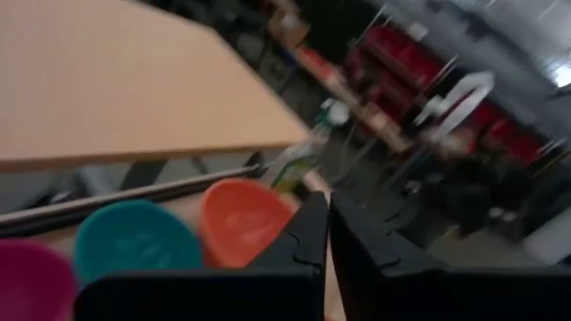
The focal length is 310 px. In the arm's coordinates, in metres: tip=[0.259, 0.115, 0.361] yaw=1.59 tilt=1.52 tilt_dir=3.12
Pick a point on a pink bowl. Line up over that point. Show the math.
Pink bowl: pixel (39, 288)
Going straight down, the gripper lands: below the picture
Gap right in the picture: about -0.115 m
Gap up in the picture: about 0.143 m
Picture right, in the arm's axes = (cos(yaw), sin(yaw)) = (cos(1.59), sin(1.59)) = (-0.019, 1.000)
Picture up, in the arm's axes = (-sin(yaw), cos(yaw)) = (-1.000, -0.019)
Move = gap right * picture right + gap up * picture up = -0.115 * (-0.019, 1.000) + 0.143 * (-1.000, -0.019) = (-0.141, -0.118) m
New position = tip + move = (0.259, 0.115) + (-0.141, -0.118) = (0.118, -0.003) m
Distance to move = sqrt((-0.141)^2 + (-0.118)^2) = 0.184 m
Lined up before moving (within 0.02 m)? 0.184 >= 0.02, so no
